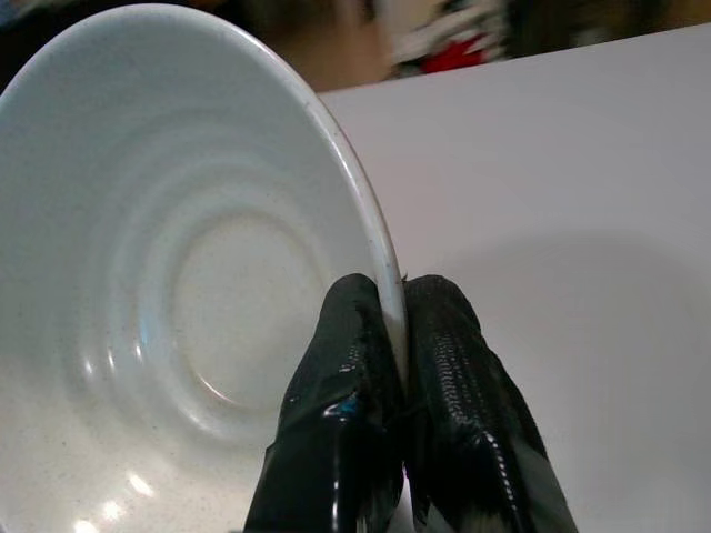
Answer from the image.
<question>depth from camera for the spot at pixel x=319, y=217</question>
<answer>Approximately 11.9 cm</answer>
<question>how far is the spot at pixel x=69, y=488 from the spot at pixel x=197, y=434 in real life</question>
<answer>Approximately 4.5 cm</answer>
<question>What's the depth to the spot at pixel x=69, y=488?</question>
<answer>Approximately 15.0 cm</answer>
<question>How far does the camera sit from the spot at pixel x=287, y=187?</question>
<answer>Approximately 12.5 cm</answer>
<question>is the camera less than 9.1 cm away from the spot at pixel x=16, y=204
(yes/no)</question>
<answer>No</answer>
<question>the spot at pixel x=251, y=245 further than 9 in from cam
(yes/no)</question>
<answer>No</answer>
